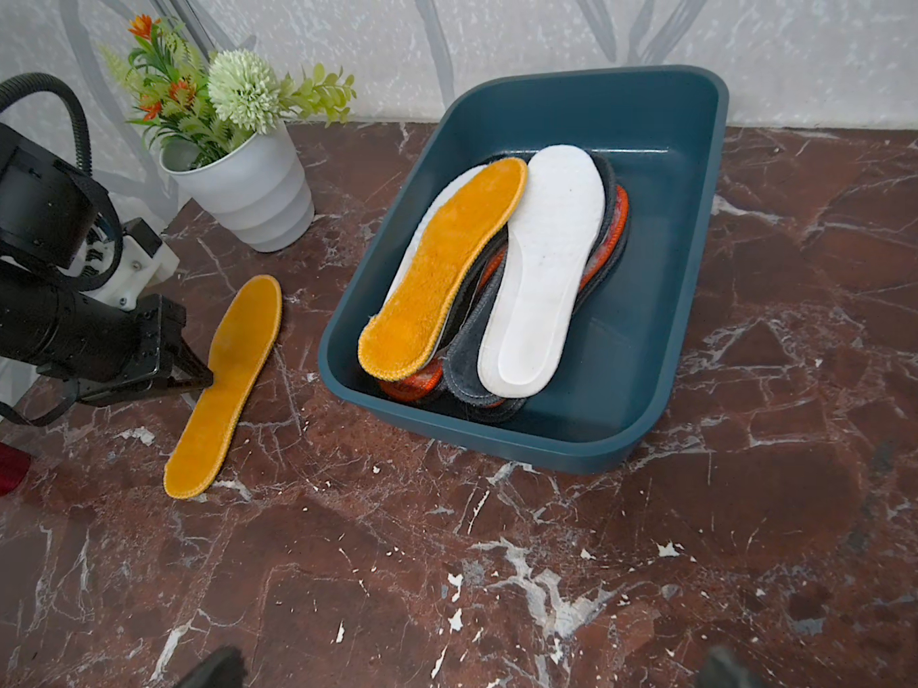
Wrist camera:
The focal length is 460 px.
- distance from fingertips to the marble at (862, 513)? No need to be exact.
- About 12 in.
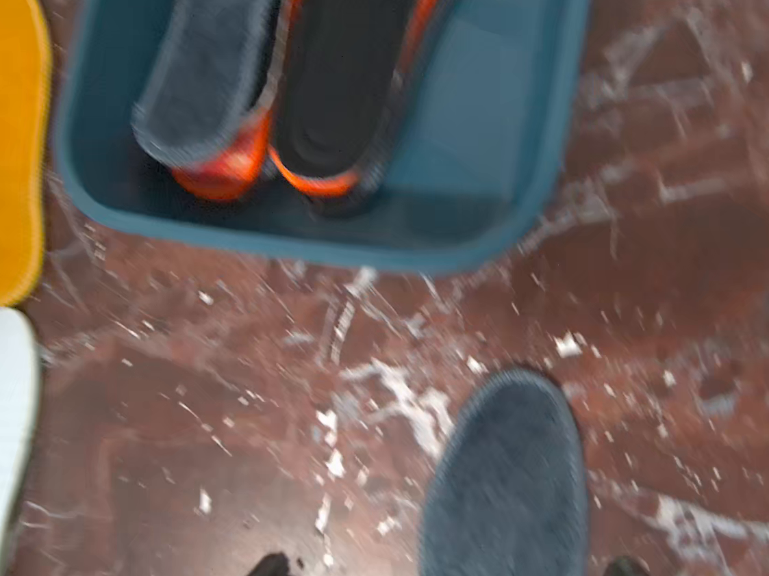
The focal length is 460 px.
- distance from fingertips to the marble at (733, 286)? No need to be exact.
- About 8 in.
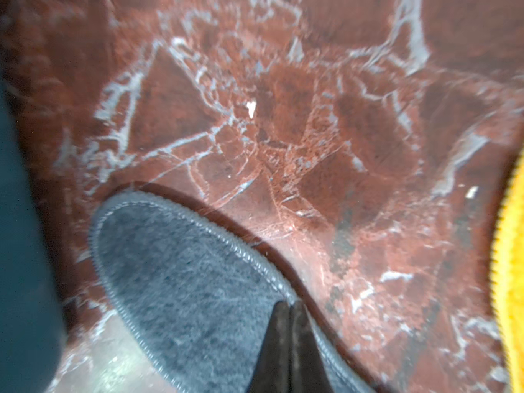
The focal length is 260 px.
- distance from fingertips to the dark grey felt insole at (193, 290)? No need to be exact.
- About 2 in.
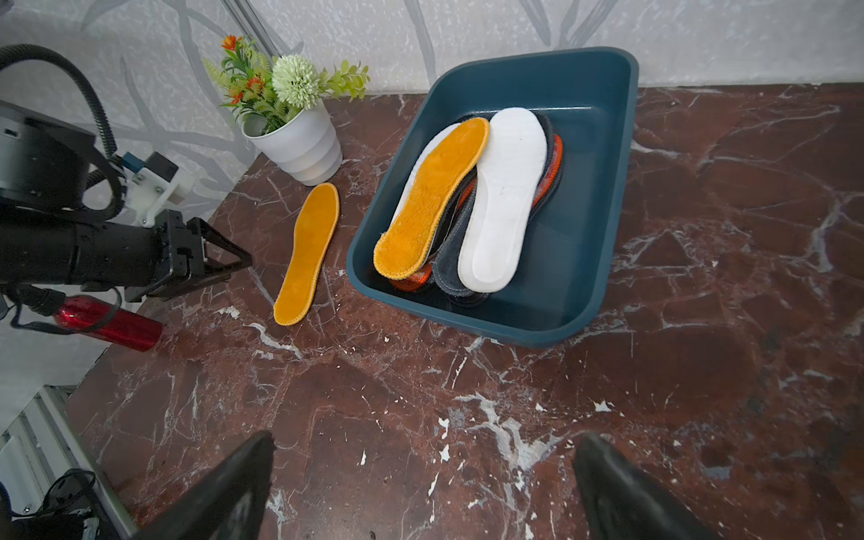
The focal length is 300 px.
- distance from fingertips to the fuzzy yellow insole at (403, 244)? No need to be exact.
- About 10 in.
